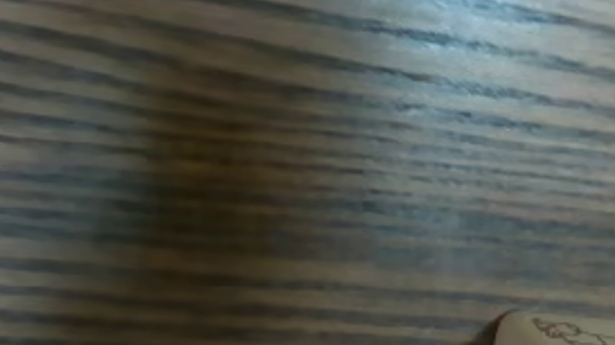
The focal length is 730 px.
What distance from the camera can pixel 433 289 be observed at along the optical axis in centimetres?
11.1

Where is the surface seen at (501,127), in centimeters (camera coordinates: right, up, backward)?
(2.9, 0.7, -10.8)

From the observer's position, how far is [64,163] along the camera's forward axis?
10.8cm

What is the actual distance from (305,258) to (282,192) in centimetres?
1.0

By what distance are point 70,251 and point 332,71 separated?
4.5 centimetres

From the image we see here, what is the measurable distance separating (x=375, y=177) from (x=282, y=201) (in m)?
0.01

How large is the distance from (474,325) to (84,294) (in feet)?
0.19

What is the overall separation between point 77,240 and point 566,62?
7.5 centimetres

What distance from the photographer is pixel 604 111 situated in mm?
108

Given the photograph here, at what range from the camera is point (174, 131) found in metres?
0.11

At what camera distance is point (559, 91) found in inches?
4.23

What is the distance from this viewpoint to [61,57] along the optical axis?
10.6 cm

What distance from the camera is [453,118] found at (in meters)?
0.11

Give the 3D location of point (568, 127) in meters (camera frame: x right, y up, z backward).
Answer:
(0.040, 0.007, -0.108)

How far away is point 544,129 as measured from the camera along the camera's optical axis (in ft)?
0.35

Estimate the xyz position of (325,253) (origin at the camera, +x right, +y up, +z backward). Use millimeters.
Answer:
(3, -12, -110)

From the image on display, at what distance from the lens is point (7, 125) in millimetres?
107
